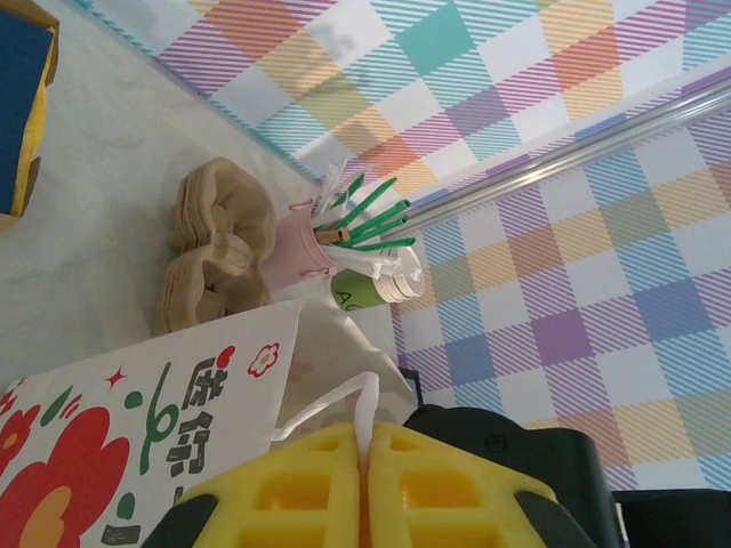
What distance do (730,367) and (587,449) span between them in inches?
28.90

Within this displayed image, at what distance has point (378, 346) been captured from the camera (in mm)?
836

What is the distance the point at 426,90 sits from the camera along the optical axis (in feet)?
2.31

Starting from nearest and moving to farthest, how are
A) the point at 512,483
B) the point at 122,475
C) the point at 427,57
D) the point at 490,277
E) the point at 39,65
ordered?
the point at 512,483
the point at 122,475
the point at 39,65
the point at 427,57
the point at 490,277

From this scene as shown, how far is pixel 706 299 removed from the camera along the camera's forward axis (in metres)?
0.70

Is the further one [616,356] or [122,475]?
[616,356]

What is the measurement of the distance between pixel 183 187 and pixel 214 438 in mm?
378

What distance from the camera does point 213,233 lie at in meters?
0.44

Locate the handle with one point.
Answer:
(367, 400)

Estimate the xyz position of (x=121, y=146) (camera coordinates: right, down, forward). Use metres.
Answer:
(-0.256, -0.139, 0.480)

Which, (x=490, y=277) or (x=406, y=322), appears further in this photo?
(x=406, y=322)

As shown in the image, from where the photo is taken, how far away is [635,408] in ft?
2.34

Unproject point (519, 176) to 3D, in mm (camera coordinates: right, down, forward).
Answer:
(326, -202, 912)

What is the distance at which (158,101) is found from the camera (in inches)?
21.63

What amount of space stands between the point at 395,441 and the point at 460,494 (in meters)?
0.01

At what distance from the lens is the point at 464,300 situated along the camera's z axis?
0.93 metres

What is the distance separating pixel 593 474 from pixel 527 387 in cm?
74.8

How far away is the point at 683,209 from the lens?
0.76 m
